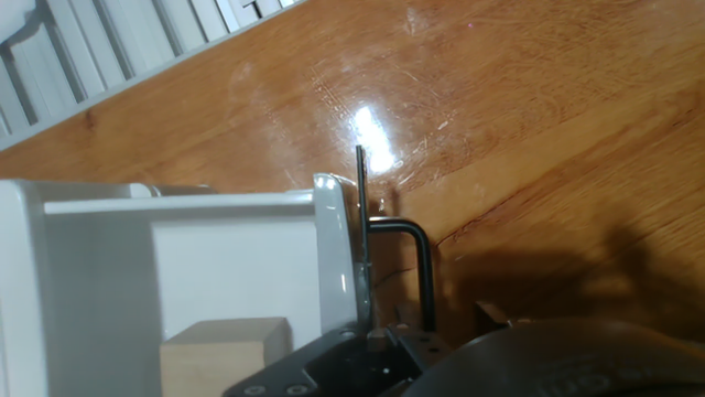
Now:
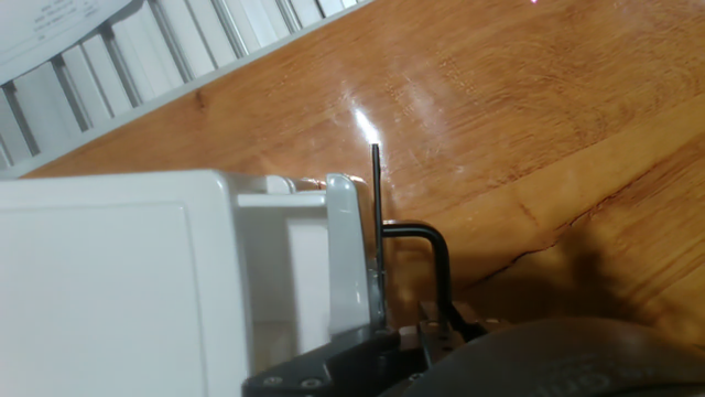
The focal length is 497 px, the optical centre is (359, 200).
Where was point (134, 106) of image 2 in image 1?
[31, 124]
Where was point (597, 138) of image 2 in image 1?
[463, 163]
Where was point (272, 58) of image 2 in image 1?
[157, 80]
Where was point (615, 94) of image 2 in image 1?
[481, 120]
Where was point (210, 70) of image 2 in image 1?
[101, 91]
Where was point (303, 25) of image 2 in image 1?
[188, 49]
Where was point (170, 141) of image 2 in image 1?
[61, 158]
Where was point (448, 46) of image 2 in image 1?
[324, 72]
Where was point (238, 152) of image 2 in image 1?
[124, 170]
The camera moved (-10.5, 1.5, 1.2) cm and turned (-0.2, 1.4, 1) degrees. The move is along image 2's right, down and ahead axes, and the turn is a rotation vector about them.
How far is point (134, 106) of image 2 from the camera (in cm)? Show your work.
In image 1: (31, 124)
Lens distortion: small
Without the rotation = (31, 124) rotated by (0.2, -1.4, -1) degrees = (12, 127)
Disparity in x = 12 − 134 = -122 px
Pixels from centre = 12 − 359 = -347 px
Depth = (focal length × move right − pixels from centre × move ahead) / disparity = (497 × (-10.5) − (-347) × 1.2) / (-122) = (-5218.5 − (-416.4)) / (-122) = -4802.1 / (-122) = 39.4 cm
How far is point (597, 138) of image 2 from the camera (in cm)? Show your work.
In image 1: (463, 163)
Lens distortion: small
Without the rotation = (463, 163) rotated by (0.2, -1.4, -1) degrees = (450, 160)
Disparity in x = 450 − 597 = -147 px
Pixels from centre = 450 − 359 = 91 px
Depth = (focal length × move right − pixels from centre × move ahead) / disparity = (497 × (-10.5) − 91 × 1.2) / (-147) = (-5218.5 − 109.2) / (-147) = -5327.7 / (-147) = 36.2 cm
